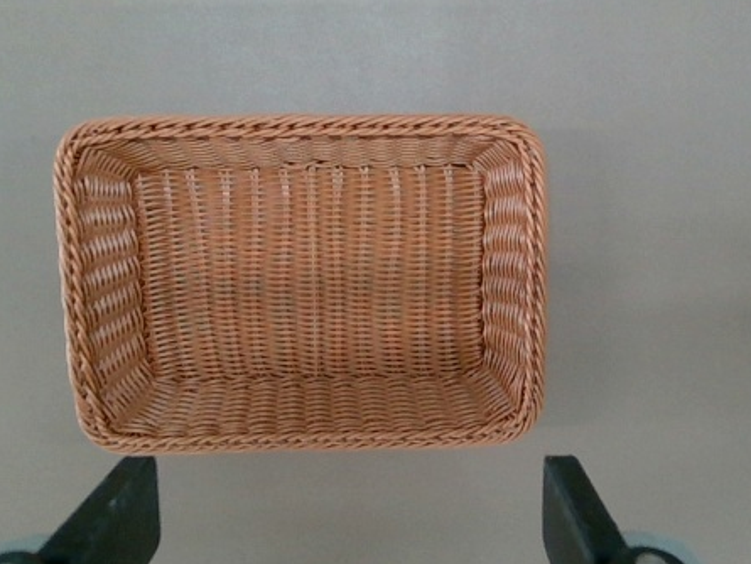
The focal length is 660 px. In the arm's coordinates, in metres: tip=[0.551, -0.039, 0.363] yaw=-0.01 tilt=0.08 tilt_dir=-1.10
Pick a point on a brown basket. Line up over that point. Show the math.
Brown basket: pixel (284, 282)
Where the gripper would land: (364, 233)
Offset right in the picture ≈ -0.064 m
Offset up in the picture ≈ -0.037 m
Picture right, in the arm's axes = (cos(yaw), sin(yaw)) = (cos(-0.01), sin(-0.01)) = (1.000, -0.010)
Picture up, in the arm's axes = (-sin(yaw), cos(yaw)) = (0.010, 1.000)
Move = offset right · picture right + offset up · picture up = -0.064 · (1.000, -0.010) + (-0.037) · (0.010, 1.000) = (-0.064, -0.036) m
Goal = tip + move = (0.551, -0.039) + (-0.064, -0.036) = (0.487, -0.075) m
Distance to move = √((-0.064)² + (-0.036)²) = 0.073 m
Lined up before moving (within 0.02 m)? 0.073 ≥ 0.02, so no
